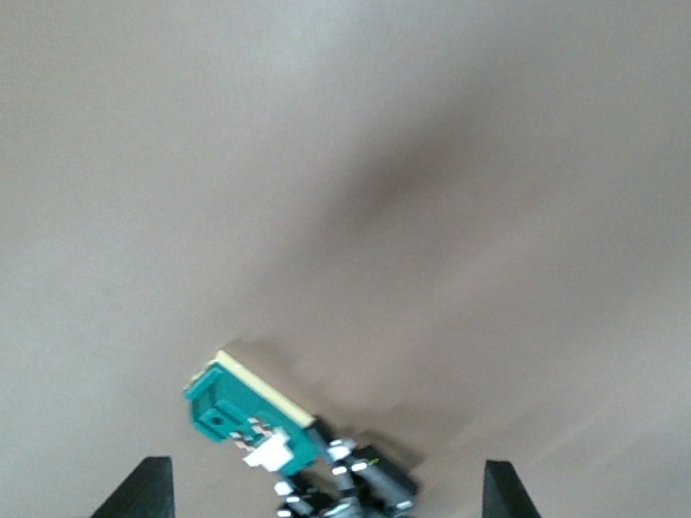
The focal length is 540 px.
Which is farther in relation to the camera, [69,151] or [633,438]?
[633,438]

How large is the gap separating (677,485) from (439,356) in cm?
27.1

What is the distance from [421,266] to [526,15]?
7.18 inches

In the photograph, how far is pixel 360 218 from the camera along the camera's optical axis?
0.39 m

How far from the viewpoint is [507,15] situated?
334 millimetres

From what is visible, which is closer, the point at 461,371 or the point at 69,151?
the point at 69,151

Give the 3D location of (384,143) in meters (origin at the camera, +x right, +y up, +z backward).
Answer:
(0.027, 0.079, -0.371)

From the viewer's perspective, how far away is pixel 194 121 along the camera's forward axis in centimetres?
37.4

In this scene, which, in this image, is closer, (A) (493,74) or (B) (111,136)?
(A) (493,74)

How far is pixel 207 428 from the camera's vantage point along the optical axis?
1.390 ft

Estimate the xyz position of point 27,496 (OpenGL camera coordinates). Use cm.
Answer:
(-31.5, -23.6, -53.2)

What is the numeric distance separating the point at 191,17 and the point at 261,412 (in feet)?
0.95

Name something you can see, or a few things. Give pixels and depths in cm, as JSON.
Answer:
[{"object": "switch", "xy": [230, 407], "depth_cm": 41.6}]

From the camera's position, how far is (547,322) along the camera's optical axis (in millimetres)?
418

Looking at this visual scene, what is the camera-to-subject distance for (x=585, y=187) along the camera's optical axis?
37.3 cm

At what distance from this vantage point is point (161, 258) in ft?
1.37

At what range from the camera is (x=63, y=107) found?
0.38 meters

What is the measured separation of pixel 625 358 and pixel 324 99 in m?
0.32
